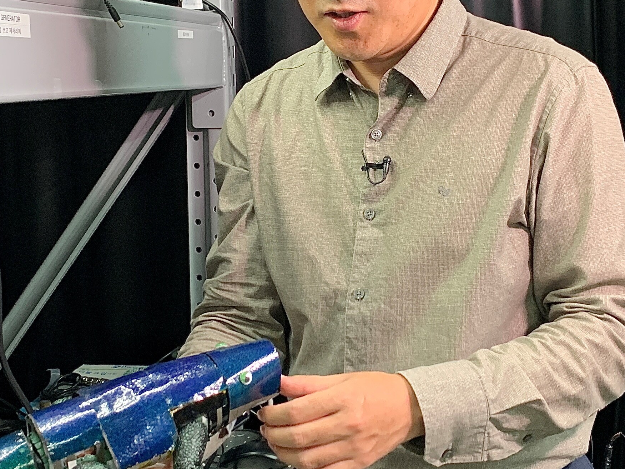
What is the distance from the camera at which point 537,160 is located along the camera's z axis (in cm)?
119

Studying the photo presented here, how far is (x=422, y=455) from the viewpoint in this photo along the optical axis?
1071mm

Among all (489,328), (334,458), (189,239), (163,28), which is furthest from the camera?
(189,239)

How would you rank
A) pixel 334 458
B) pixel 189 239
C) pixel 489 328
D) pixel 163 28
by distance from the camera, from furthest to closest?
1. pixel 189 239
2. pixel 163 28
3. pixel 489 328
4. pixel 334 458

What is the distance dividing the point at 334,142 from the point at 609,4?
1059 mm

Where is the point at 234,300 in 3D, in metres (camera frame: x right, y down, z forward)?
(-0.11, 0.09, 1.42)

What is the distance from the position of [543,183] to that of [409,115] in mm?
195

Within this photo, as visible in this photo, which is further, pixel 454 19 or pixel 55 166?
pixel 55 166

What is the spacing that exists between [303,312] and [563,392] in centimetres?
36

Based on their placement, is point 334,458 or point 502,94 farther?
point 502,94

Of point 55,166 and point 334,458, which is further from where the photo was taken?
point 55,166

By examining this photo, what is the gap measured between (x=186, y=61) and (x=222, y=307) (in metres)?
0.50

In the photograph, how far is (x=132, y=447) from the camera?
0.97 m

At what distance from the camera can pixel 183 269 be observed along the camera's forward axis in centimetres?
238

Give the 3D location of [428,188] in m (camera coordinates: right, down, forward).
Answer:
(0.14, -0.06, 1.24)

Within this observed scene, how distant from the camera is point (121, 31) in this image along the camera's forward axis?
4.63 ft

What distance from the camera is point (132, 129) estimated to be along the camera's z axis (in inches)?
83.1

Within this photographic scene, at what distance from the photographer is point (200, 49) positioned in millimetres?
1787

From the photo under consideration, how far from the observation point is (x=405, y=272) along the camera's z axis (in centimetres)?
123

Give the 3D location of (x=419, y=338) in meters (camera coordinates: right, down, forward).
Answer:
(0.13, 0.13, 1.23)

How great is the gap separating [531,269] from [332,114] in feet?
1.09

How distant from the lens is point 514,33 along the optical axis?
4.30 ft

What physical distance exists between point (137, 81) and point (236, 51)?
568mm
